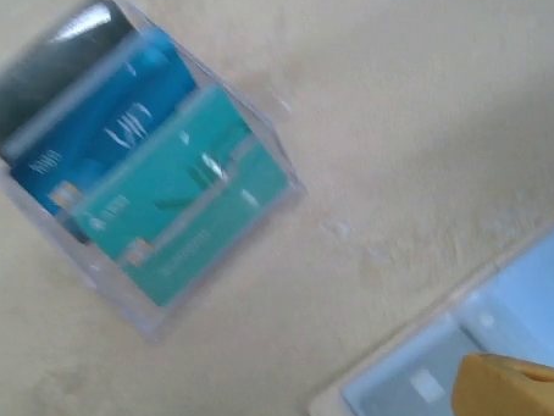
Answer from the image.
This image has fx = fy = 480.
Tell me which way, left or right, the TCP should go for the teal credit card seen at (182,199). left
How far ahead along the tool axis is the teal credit card seen at (182,199) from the TCP? 123 mm
